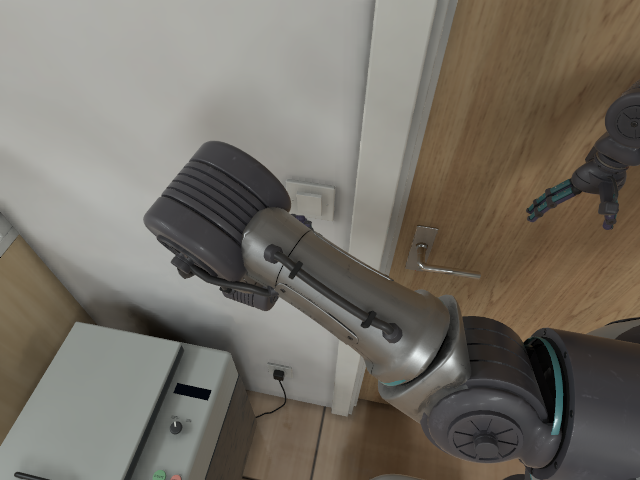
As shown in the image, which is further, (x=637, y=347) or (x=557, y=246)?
(x=557, y=246)

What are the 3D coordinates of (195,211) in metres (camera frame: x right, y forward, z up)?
(-0.083, 0.289, 0.019)

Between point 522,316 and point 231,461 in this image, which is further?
point 231,461

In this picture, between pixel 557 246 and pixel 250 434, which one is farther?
pixel 250 434

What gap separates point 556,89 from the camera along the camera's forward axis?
58.6 cm

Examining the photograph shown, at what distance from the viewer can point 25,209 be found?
0.996 meters

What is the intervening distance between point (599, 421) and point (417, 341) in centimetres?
12.5

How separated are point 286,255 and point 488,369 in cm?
16.0

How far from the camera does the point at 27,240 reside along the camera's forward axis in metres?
1.111

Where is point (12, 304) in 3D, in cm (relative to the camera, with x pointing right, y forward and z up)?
(-78.4, 110.2, -16.4)

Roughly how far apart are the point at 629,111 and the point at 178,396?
103.5 cm

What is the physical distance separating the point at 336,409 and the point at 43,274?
1072 millimetres

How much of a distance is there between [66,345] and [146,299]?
231 mm

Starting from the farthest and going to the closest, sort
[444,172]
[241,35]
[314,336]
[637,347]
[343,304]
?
[314,336] → [444,172] → [241,35] → [637,347] → [343,304]

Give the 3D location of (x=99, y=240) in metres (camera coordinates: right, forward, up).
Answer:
(-0.529, 1.038, -0.001)

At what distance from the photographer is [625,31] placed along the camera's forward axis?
1.688ft

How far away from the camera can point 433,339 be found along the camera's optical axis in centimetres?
29.2

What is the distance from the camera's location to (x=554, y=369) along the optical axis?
0.302m

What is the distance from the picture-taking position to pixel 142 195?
86.5 cm

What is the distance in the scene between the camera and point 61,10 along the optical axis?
1.908 feet

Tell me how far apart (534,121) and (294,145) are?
35.7 cm

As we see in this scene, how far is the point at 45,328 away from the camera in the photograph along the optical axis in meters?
1.234

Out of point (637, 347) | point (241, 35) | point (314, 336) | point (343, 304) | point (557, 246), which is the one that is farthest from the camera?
point (314, 336)
